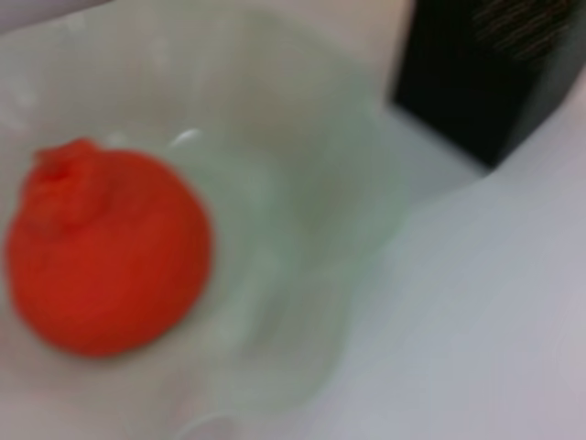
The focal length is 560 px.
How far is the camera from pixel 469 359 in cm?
23.1

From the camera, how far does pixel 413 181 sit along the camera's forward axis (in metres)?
0.281

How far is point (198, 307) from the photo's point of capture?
0.231m

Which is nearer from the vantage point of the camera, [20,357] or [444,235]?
[20,357]

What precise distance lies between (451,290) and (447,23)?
118 mm

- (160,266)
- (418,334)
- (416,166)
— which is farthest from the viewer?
(416,166)

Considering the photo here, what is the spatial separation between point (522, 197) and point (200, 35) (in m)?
0.173

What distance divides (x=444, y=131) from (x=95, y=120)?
17.5 centimetres

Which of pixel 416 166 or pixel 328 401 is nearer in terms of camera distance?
pixel 328 401

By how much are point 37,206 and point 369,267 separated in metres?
0.136

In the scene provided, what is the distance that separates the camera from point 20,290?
19.5 cm

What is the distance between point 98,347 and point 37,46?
14.2 centimetres

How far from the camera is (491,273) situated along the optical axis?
252 millimetres

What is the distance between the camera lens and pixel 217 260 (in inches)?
9.66

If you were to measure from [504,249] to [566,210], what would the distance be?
40 mm

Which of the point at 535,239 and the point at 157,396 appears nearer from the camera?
the point at 157,396

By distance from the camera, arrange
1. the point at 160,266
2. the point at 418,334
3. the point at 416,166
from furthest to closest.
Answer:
the point at 416,166, the point at 418,334, the point at 160,266

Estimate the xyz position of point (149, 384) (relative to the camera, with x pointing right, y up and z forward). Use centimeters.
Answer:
(-5.3, -6.2, 21.6)

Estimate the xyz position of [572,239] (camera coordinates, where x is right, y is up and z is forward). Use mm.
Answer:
(133, -8, 262)

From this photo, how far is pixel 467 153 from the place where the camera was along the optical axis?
28.6cm

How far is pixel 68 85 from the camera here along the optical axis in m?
0.262

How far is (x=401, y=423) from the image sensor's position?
0.716ft

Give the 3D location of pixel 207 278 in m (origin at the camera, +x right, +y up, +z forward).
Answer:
(-0.031, -0.022, 0.217)
